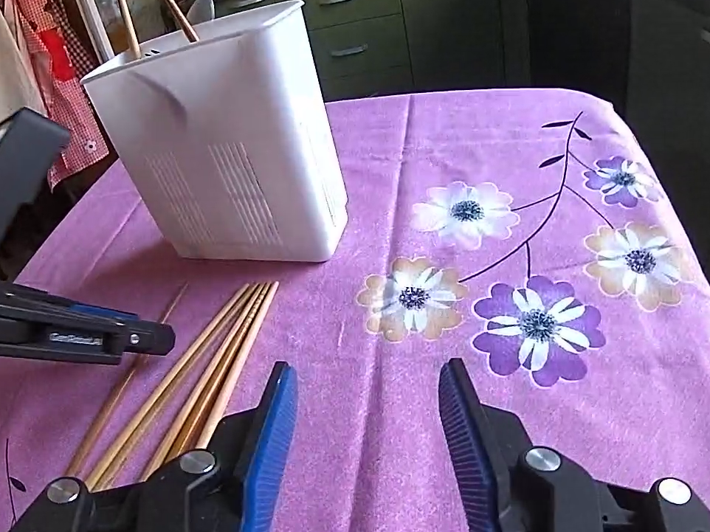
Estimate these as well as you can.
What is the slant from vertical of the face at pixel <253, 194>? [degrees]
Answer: 3
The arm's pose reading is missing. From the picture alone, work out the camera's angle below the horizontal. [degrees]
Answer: 42
